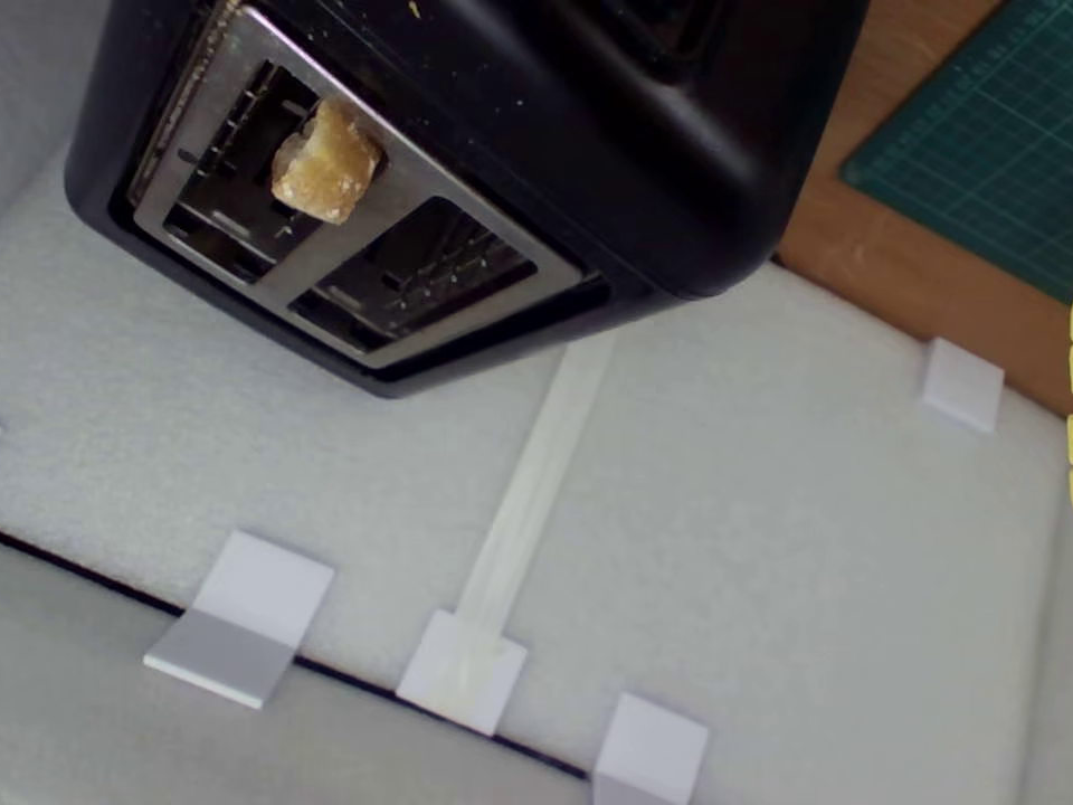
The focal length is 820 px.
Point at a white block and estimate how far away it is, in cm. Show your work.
Location: (961, 376)
Edge pixels: (926, 367), (998, 403)
Span in pixels = √((998 − 926)² + (403 − 367)²) = 80 px
Physical span ≈ 7.8 cm
Depth = focal length × physical span ÷ span in pixels = 820 × 7.8 ÷ 80 = 80.0 cm
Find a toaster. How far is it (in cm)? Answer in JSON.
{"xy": [588, 130], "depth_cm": 28.4}
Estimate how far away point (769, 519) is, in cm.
68.4
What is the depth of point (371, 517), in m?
0.59
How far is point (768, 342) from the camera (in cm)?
73.8
